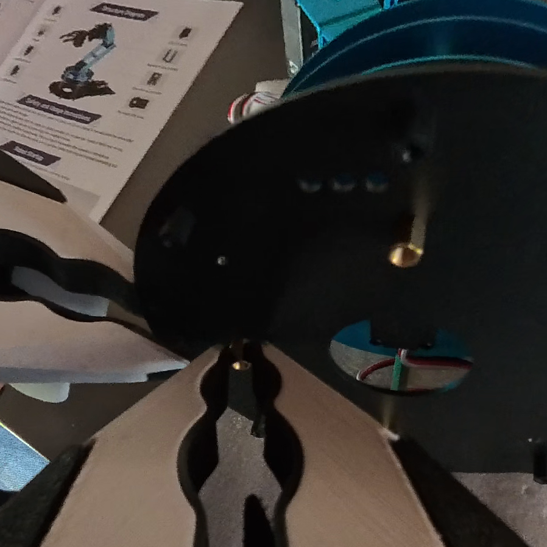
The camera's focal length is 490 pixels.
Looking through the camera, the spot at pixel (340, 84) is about 9.2 cm away.
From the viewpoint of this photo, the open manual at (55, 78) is 43.2 cm away.
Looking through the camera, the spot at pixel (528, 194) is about 9.6 cm away.
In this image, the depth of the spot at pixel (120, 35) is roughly 43.2 cm.
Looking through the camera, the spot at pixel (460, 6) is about 14.7 cm away.
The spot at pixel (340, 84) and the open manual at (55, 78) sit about 40.4 cm from each other.
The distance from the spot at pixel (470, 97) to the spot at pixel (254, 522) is 17.9 cm.
